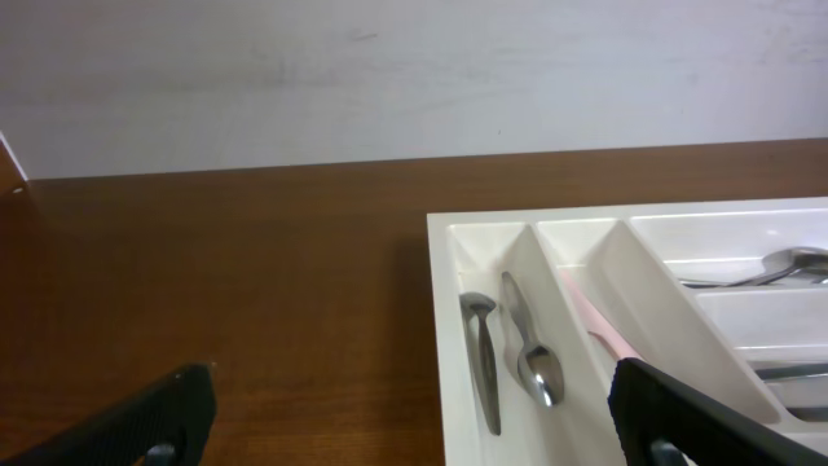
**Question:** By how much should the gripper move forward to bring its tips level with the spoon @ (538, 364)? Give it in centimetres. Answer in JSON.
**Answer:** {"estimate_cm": 14.7}

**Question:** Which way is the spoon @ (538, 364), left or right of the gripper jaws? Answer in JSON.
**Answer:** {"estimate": "right"}

